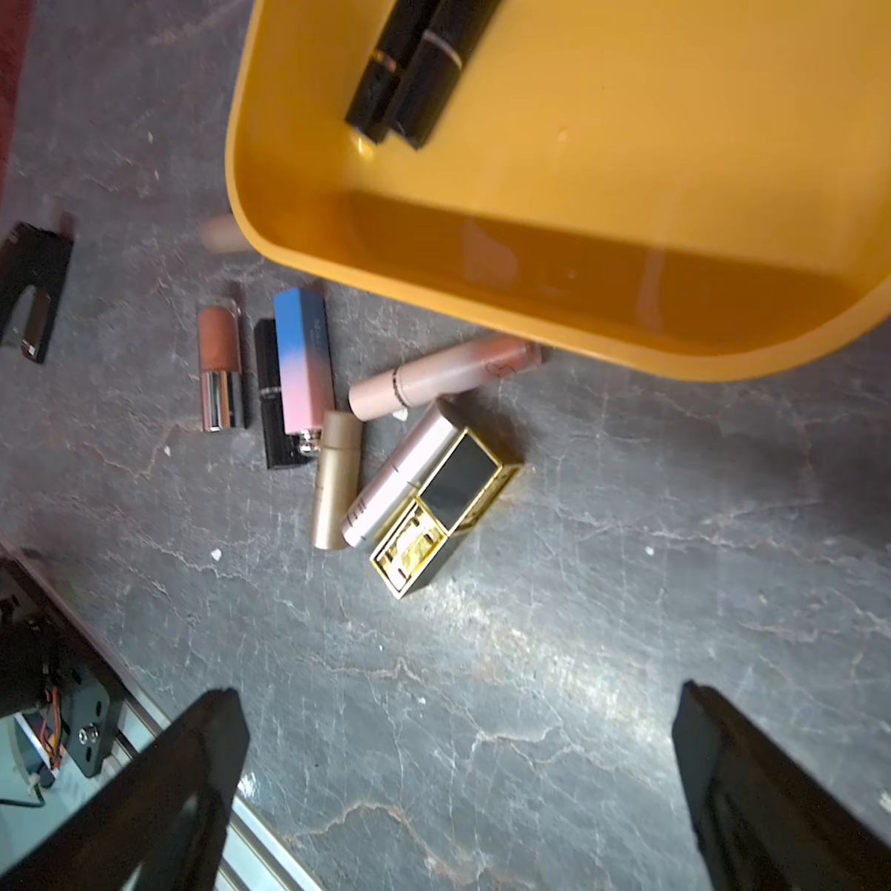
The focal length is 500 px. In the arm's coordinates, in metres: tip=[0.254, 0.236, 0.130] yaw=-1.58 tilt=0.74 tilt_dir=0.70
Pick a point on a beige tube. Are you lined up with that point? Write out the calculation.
Beige tube: at (336, 484)
Where the gripper would land if it went straight down: (609, 594)
Gap right in the picture ≈ -0.126 m
Gap up in the picture ≈ 0.039 m
Picture right, in the arm's axes = (cos(yaw), sin(yaw)) = (cos(-1.58), sin(-1.58)) = (-0.009, -1.000)
Picture up, in the arm's axes = (-sin(yaw), cos(yaw)) = (1.000, -0.009)
Move = gap right · picture right + gap up · picture up = -0.126 · (-0.009, -1.000) + 0.039 · (1.000, -0.009) = (0.040, 0.126) m
New position = tip + move = (0.254, 0.236) + (0.040, 0.126) = (0.294, 0.362) m
Distance to move = √(0.040² + 0.126²) = 0.132 m
Lined up (within 0.02 m)? 0.132 ≥ 0.02, so no
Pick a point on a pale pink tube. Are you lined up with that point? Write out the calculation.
Pale pink tube: at (485, 360)
Where the gripper would land if it went straight down: (609, 594)
Gap right in the picture ≈ -0.045 m
Gap up in the picture ≈ 0.089 m
Picture right, in the arm's axes = (cos(yaw), sin(yaw)) = (cos(-1.58), sin(-1.58)) = (-0.009, -1.000)
Picture up, in the arm's axes = (-sin(yaw), cos(yaw)) = (1.000, -0.009)
Move = gap right · picture right + gap up · picture up = -0.045 · (-0.009, -1.000) + 0.089 · (1.000, -0.009) = (0.089, 0.044) m
New position = tip + move = (0.254, 0.236) + (0.089, 0.044) = (0.343, 0.280) m
Distance to move = √(0.089² + 0.044²) = 0.099 m
Lined up (within 0.02 m)? 0.099 ≥ 0.02, so no
